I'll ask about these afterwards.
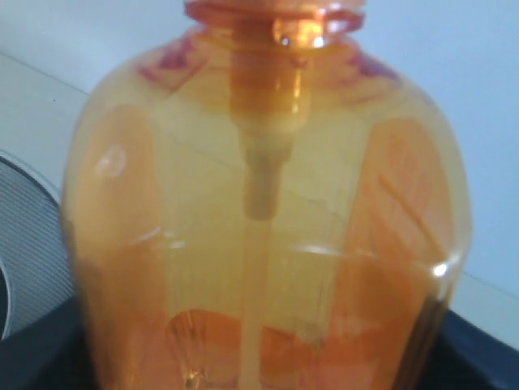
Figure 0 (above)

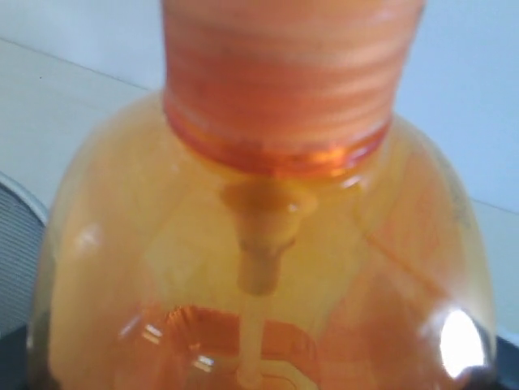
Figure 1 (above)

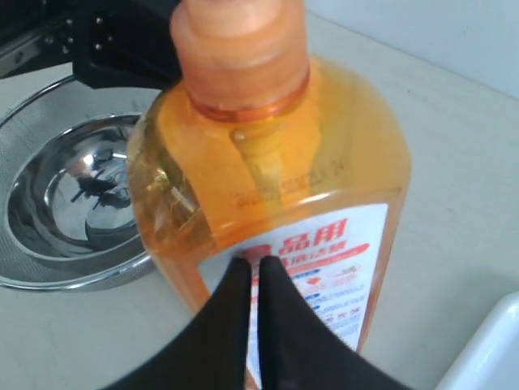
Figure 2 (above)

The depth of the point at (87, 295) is 31.4 cm.
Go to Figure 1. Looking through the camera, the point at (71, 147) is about 34.0 cm away.
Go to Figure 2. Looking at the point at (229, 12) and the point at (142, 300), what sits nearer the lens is the point at (229, 12).
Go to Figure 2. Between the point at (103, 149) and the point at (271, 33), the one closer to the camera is the point at (271, 33).
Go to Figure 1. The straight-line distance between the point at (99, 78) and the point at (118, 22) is 6.8 cm.
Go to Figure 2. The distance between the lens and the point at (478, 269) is 29.0 cm.
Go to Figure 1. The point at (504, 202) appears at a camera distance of 43.6 cm.
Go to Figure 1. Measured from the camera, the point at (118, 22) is 37.9 cm away.
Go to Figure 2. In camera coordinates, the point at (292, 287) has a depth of 9.7 cm.
